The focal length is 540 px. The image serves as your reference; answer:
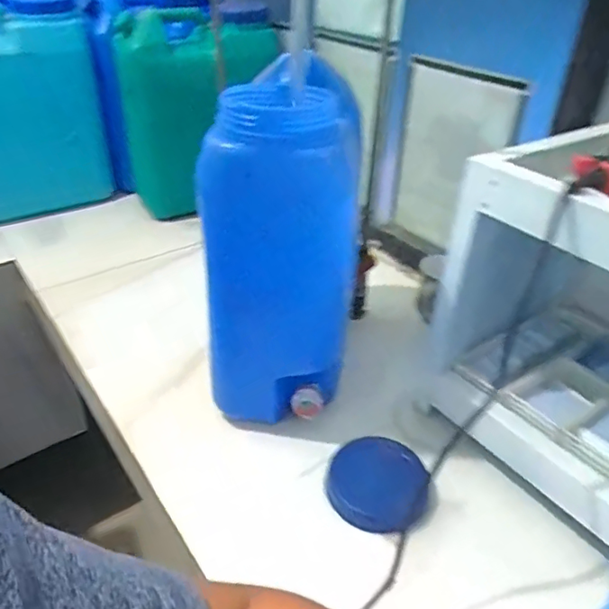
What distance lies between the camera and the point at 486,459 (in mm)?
673

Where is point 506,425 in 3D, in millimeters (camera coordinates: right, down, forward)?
(214, 128, 576)

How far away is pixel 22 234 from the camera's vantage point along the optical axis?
1069 millimetres

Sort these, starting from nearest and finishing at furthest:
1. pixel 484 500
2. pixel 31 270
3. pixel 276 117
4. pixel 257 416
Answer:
pixel 276 117, pixel 484 500, pixel 257 416, pixel 31 270

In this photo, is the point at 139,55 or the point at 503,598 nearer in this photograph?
the point at 503,598

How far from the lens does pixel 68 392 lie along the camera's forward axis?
3.637 ft

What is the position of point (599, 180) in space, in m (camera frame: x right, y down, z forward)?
(0.268, -0.112, 0.495)

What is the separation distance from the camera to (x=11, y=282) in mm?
1029

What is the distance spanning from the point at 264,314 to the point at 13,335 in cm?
64.2

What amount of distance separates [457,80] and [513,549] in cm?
65.7

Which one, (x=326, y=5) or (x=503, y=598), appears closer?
(x=503, y=598)

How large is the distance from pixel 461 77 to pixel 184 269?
1.936ft

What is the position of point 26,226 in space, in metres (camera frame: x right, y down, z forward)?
(-0.559, -0.157, 1.096)

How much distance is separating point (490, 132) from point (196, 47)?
0.61 m

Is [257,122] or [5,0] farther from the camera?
[5,0]

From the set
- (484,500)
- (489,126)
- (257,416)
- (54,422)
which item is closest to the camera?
(484,500)

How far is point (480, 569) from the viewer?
0.58m

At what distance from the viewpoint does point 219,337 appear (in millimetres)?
649

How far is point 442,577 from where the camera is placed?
576 millimetres

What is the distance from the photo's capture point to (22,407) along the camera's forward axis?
109.0cm

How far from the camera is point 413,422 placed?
28.80 inches

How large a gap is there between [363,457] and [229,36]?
843 millimetres

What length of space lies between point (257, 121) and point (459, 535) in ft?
1.62
